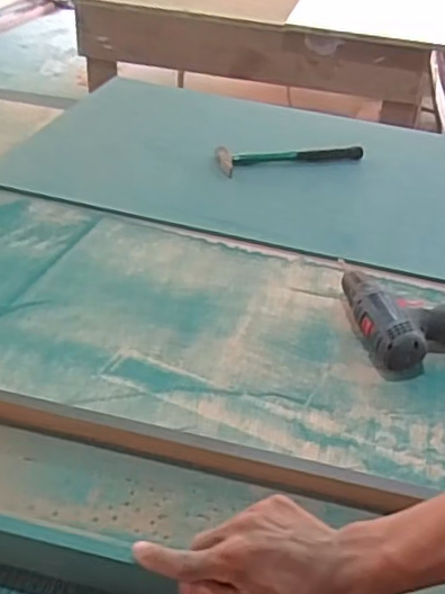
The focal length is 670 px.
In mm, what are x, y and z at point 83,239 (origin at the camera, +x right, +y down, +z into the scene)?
(-199, -86, 988)

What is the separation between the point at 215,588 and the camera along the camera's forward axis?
1.651 feet

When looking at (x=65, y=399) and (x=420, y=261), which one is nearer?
(x=65, y=399)

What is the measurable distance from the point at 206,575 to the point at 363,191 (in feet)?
2.500

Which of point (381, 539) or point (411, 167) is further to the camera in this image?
point (411, 167)

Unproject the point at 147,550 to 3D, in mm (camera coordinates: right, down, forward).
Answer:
(-56, 191, 532)

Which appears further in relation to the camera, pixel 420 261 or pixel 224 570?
pixel 420 261

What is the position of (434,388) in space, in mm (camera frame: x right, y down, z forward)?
(248, 106, 779)

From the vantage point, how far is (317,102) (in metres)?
2.132

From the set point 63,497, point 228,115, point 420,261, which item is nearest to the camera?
point 63,497

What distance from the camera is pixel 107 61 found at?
2.174 m

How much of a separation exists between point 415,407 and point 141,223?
50.0cm

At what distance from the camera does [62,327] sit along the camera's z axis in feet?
2.767

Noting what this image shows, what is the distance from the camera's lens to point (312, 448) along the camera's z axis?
706mm

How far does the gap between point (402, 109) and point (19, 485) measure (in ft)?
5.541

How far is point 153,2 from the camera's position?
79.94 inches

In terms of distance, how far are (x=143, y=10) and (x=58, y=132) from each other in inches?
37.66

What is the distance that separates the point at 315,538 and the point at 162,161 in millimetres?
802

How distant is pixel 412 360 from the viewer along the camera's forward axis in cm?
78.0

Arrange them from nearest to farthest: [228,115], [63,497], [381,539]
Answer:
[381,539] → [63,497] → [228,115]

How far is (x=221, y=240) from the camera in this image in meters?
1.003

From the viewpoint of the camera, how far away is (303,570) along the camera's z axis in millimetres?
485

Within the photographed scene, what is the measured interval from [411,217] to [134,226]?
17.49 inches
